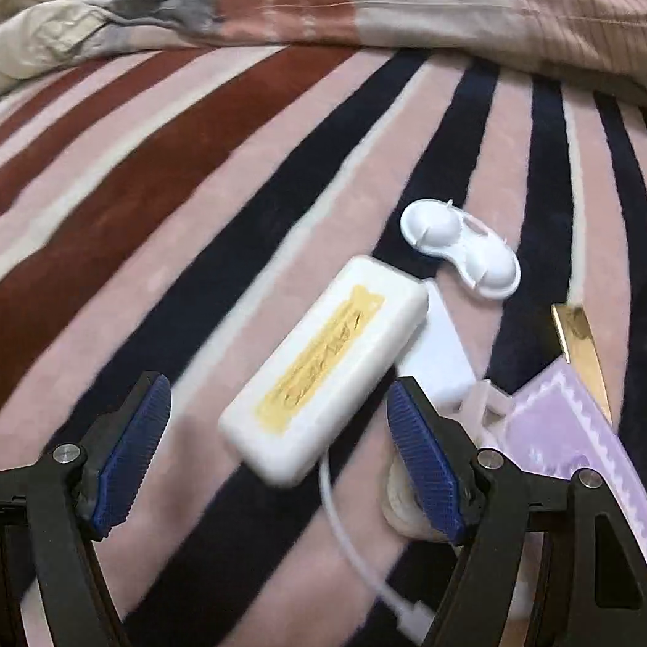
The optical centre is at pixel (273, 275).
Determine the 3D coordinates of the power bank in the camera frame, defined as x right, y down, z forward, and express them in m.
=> (0.017, 0.027, 0.120)
